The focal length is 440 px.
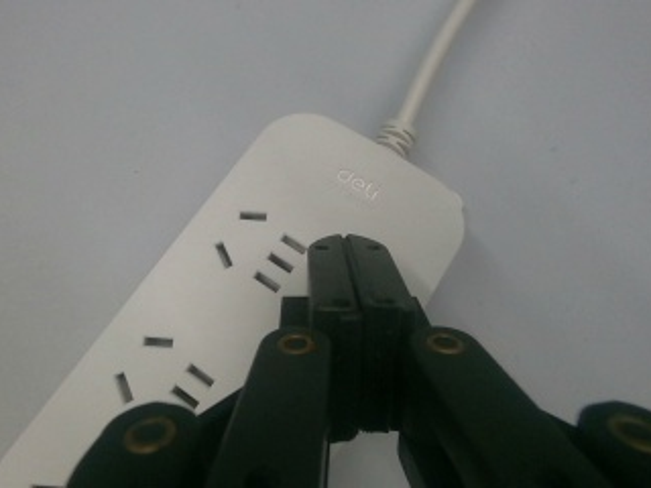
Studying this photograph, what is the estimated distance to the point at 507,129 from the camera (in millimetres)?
172

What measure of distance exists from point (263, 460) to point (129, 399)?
73mm

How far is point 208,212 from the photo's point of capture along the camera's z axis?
0.123 metres

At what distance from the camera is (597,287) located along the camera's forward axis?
6.10 inches

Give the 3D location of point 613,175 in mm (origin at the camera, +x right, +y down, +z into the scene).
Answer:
(105, -25, 168)

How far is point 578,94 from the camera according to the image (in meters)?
0.178

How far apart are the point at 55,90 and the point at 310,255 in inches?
5.63

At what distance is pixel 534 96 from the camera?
0.580 ft

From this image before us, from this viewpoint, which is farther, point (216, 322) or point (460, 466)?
point (216, 322)

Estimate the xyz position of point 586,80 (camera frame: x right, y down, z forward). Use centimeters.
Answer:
(10.2, -6.4, 18.0)

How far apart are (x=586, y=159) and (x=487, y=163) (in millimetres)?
37

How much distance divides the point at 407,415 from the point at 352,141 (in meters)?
0.083

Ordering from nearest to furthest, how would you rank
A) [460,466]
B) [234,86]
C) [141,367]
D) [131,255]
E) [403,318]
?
[460,466], [403,318], [141,367], [131,255], [234,86]

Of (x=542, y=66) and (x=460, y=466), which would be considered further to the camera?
(x=542, y=66)

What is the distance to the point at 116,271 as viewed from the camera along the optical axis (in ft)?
0.485

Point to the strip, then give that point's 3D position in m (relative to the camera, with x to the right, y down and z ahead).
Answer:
(202,336), at (-0.032, 0.024, 0.112)

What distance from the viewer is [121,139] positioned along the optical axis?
16.3 cm

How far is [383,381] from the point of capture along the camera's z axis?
76 millimetres
